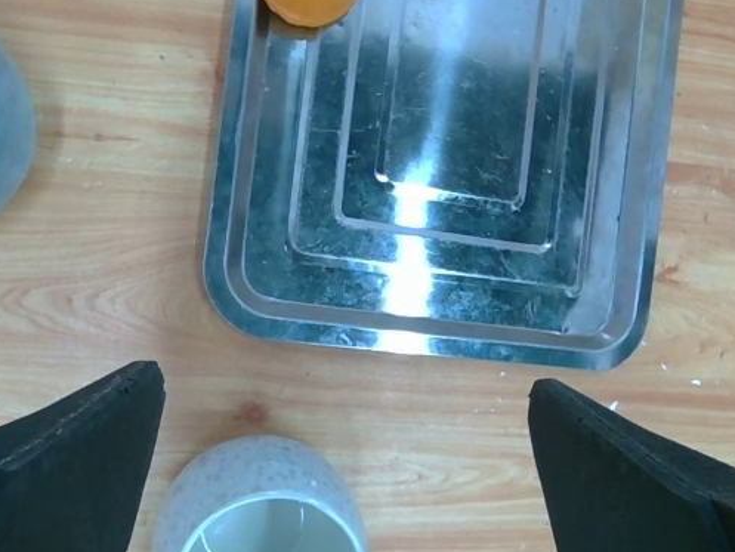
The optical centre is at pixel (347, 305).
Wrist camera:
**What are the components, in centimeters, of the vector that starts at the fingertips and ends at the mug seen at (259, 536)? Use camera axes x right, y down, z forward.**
(-4.5, 10.2, 18.3)

